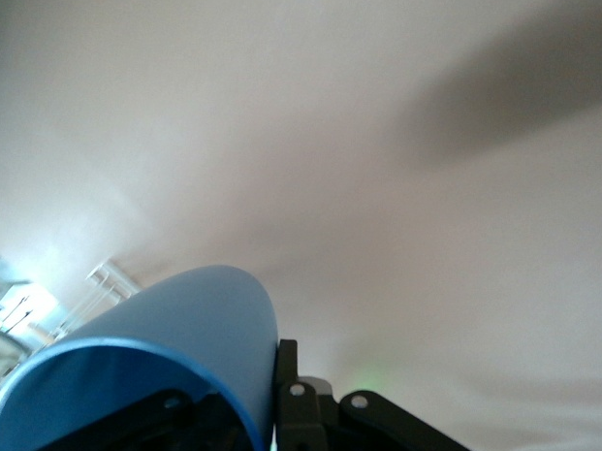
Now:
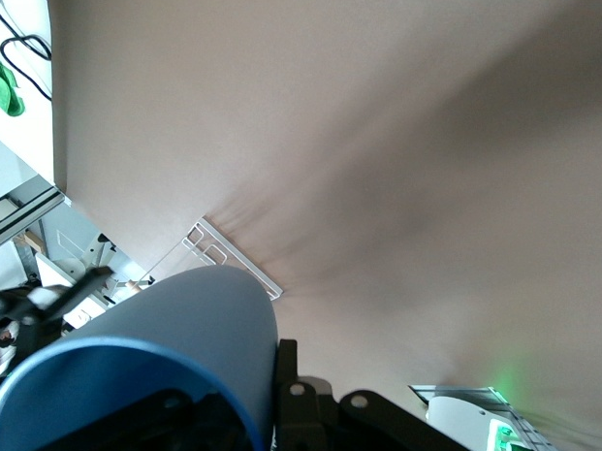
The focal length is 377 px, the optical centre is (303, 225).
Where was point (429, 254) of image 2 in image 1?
[290, 323]
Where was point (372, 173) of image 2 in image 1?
[245, 265]
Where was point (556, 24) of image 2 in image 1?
[351, 212]
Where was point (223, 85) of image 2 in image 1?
[125, 182]
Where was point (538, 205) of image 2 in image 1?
[355, 305]
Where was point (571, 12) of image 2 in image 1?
[357, 208]
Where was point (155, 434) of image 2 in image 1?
on the gripper
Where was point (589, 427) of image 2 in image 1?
hidden
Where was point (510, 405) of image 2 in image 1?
hidden
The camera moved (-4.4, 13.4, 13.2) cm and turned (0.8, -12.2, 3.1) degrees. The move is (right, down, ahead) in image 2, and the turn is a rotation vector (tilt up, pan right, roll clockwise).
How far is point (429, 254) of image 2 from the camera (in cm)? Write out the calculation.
Same point in image 1: (290, 323)
Lens distortion: small
Corrected for the turn = (290, 323) rotated by (-0.8, 12.2, -3.1) degrees = (377, 329)
Parallax in y = 329 - 254 = 75 px
Pixels from centre = 329 - 225 = 104 px
Depth = (focal length * move down - pixels from centre * move ahead) / parallax = (377 * 13.4 - 104 * 13.2) / 75 = (5051.8 - 1372.8) / 75 = 3679 / 75 = 49.1 cm
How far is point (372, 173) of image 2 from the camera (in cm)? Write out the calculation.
Same point in image 1: (245, 265)
Lens distortion: small
Corrected for the turn = (245, 265) rotated by (-0.8, 12.2, -3.1) degrees = (328, 271)
Parallax in y = 271 - 173 = 98 px
Pixels from centre = 271 - 225 = 46 px
Depth = (focal length * move down - pixels from centre * move ahead) / parallax = (377 * 13.4 - 46 * 13.2) / 98 = (5051.8 - 607.2) / 98 = 4444.6 / 98 = 45.4 cm
